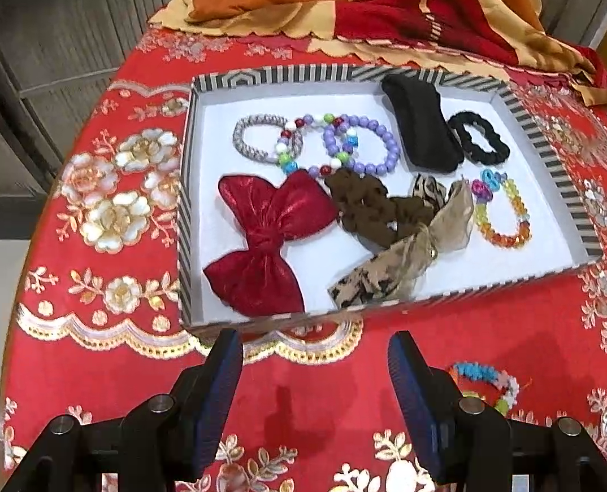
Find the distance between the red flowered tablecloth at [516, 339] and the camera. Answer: ~0.217 metres
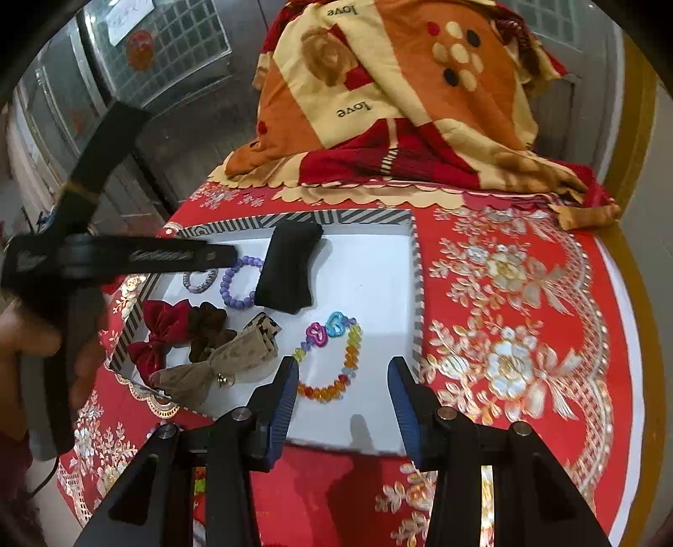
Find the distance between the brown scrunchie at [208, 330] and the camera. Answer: ~0.229 metres
